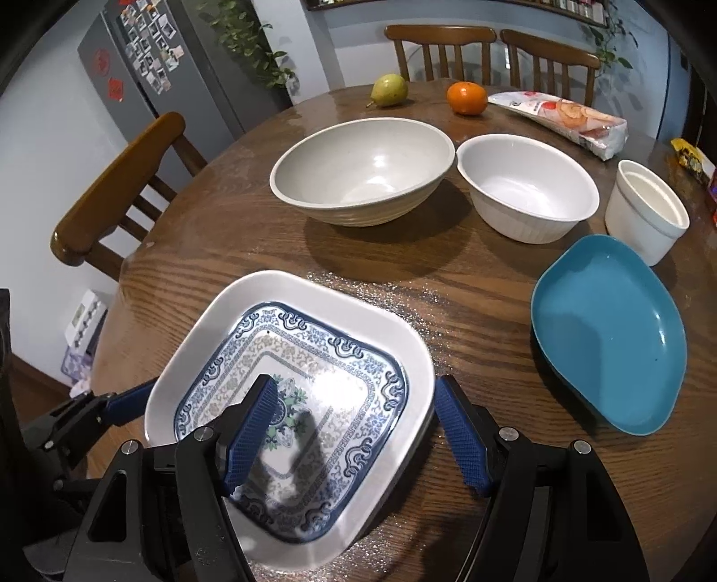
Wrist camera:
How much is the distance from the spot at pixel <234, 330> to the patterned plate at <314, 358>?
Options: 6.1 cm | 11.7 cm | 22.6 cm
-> 6.1 cm
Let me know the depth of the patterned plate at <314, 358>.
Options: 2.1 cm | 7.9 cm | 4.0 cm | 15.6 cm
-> 15.6 cm
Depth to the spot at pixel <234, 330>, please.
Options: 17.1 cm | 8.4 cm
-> 17.1 cm
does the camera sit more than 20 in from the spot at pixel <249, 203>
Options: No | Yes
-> No
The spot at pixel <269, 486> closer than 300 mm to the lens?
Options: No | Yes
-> Yes
